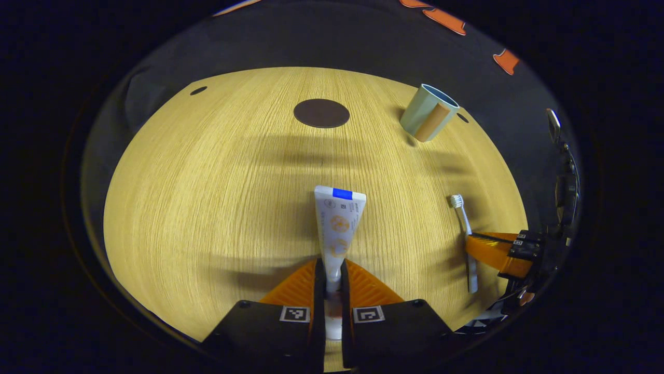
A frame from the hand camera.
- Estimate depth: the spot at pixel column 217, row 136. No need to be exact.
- Around 20 centimeters.
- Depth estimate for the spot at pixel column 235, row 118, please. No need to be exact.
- Around 22 centimeters.
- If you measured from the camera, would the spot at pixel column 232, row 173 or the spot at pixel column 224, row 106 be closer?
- The spot at pixel column 232, row 173.
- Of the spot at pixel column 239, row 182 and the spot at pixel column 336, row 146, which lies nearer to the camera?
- The spot at pixel column 239, row 182.
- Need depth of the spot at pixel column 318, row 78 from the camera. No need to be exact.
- Around 32 centimeters.
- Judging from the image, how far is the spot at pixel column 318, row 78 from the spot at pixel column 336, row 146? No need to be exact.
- Around 27 centimeters.
